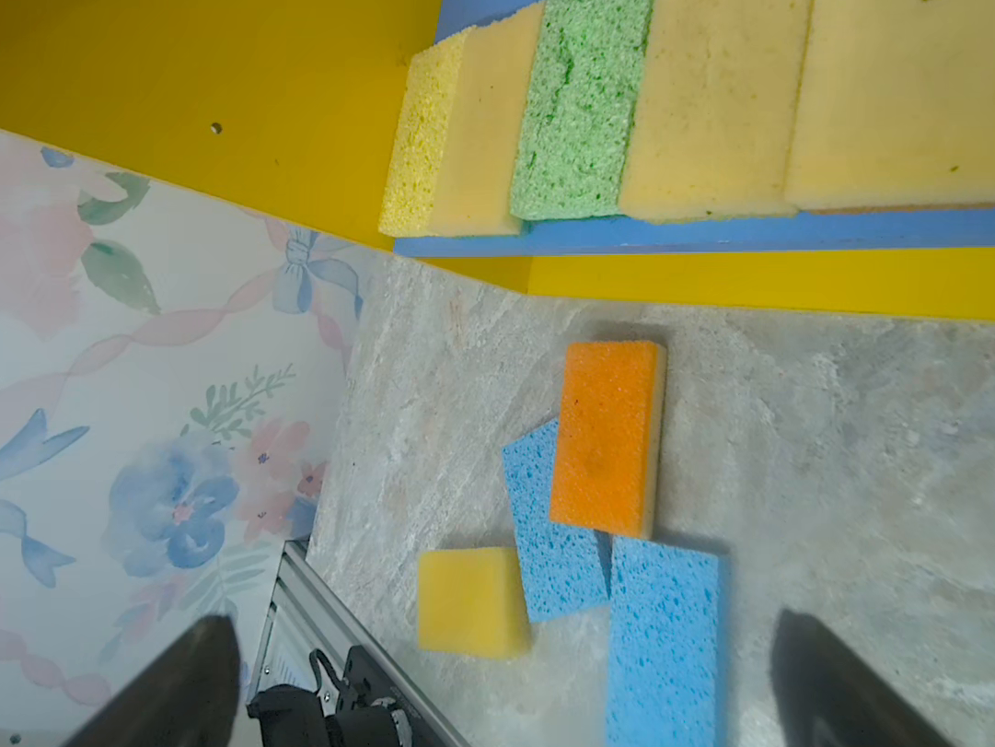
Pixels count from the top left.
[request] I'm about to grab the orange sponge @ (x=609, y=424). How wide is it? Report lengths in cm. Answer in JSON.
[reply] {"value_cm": 7}
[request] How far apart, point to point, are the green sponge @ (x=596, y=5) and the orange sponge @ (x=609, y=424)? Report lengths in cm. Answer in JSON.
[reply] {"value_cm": 24}
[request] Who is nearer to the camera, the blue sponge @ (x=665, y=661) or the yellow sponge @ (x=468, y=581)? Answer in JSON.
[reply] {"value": "blue sponge"}
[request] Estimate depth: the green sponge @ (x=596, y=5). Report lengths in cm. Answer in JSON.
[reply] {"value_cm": 29}
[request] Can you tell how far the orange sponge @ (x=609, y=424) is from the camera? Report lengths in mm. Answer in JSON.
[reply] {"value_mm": 409}
